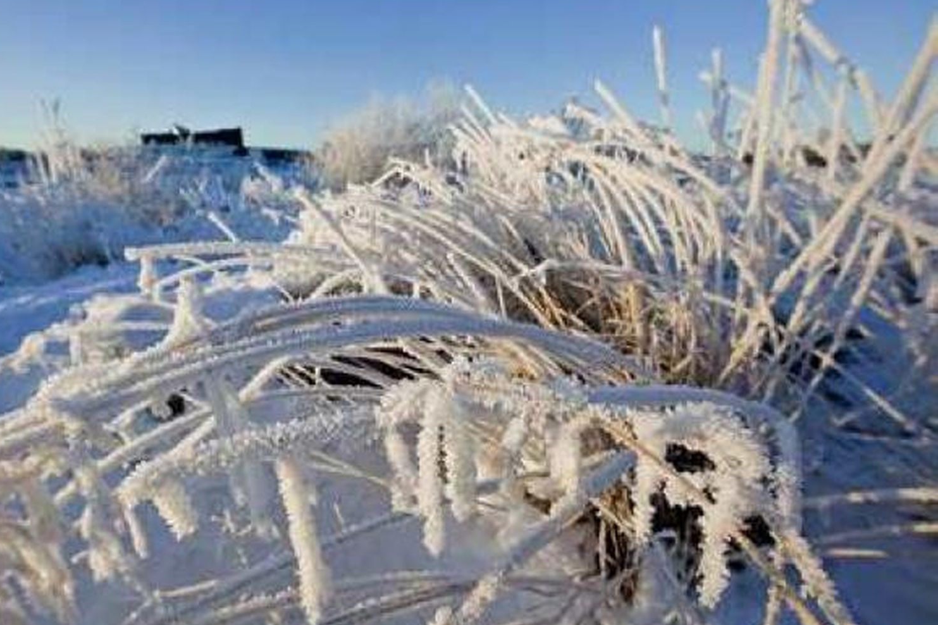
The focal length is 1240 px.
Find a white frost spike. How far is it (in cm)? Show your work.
Location: (304, 538)
Edge pixels: (288, 457), (319, 619)
Size in pixels = √((319 - 288)² + (619 - 457)²) = 165 px
Real size ≈ 9.5 cm
Depth = focal length · real size / size in pixels = 1240 · 9.5 / 165 = 71.4 cm
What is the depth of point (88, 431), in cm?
72.5
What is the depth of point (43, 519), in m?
0.80
